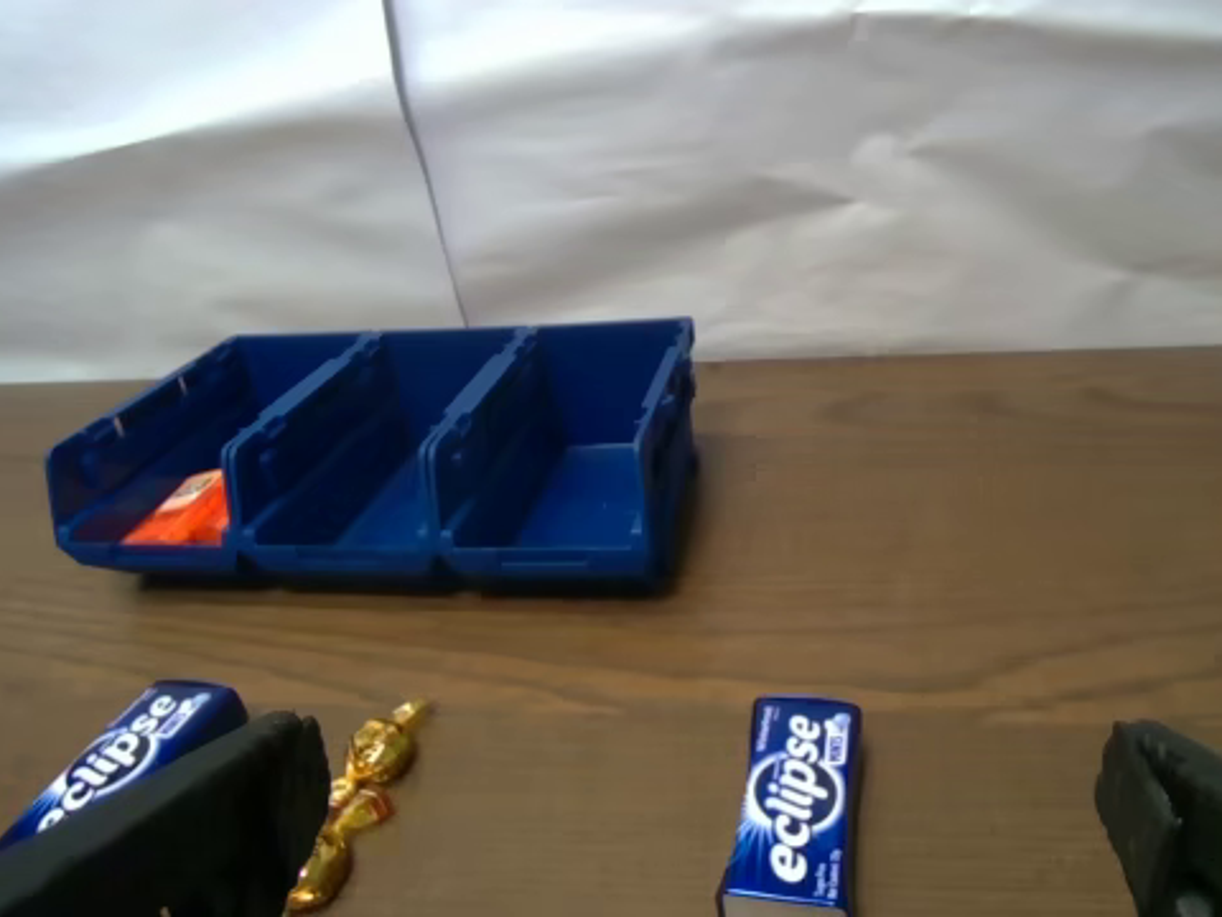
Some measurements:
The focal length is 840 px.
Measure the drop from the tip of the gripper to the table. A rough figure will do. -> 173 millimeters
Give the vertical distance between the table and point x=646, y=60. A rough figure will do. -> 209 millimeters
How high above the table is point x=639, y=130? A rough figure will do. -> 167 millimeters
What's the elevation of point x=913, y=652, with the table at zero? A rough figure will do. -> 0 millimeters
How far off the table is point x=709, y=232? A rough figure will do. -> 98 millimeters
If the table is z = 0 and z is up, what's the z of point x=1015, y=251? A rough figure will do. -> 74 millimeters
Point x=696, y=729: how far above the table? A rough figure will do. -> 0 millimeters
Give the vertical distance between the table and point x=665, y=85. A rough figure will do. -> 193 millimeters
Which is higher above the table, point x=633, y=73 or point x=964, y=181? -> Point x=633, y=73
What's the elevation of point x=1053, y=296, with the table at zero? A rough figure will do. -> 41 millimeters
